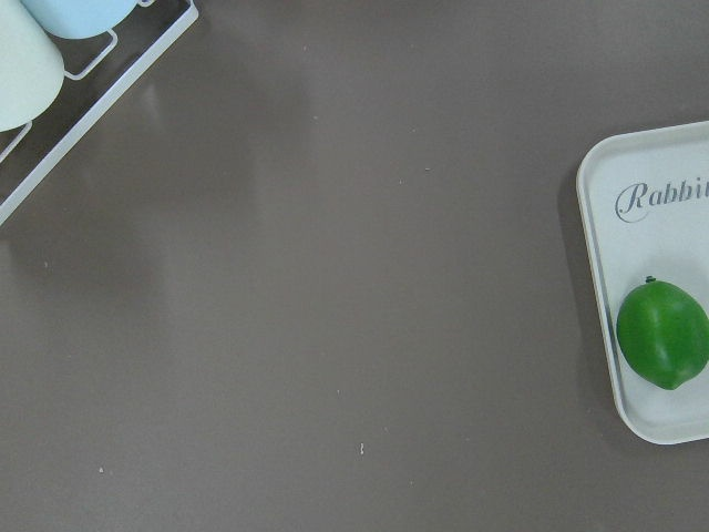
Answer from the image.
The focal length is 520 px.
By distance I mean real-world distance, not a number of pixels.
| distance between the point at (576, 480) and the point at (387, 45) | 34.5cm |
| est. distance the point at (137, 129) to the point at (657, 102) | 38.4cm |
| camera-to-point at (657, 102) distance | 38.0cm |
| distance the point at (309, 87) to the point at (687, 488) | 40.0cm |
| the point at (687, 488) observed depth | 37.0cm |
